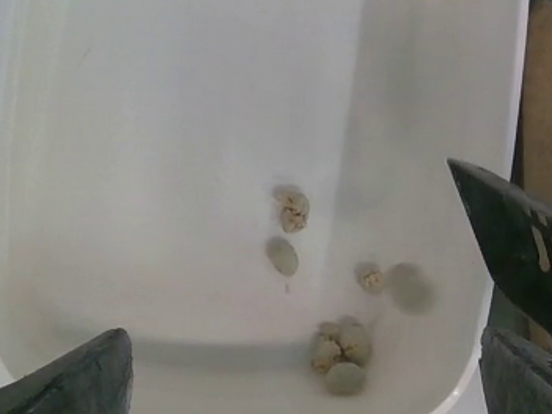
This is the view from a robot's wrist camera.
(1) Could you estimate how far pixel 366,160 is from the camera? Tell me briefly.
Solution: Estimated at 485 millimeters.
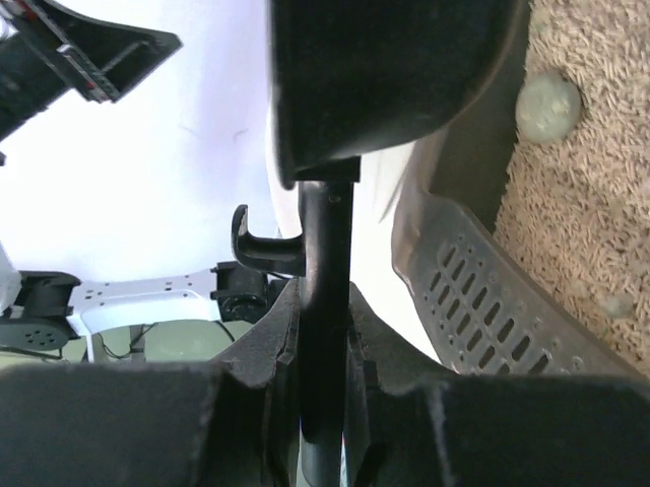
(2) Could you estimate how far pixel 148,100 is from the camera? Tell me briefly.
Solution: Estimated at 714 millimeters.
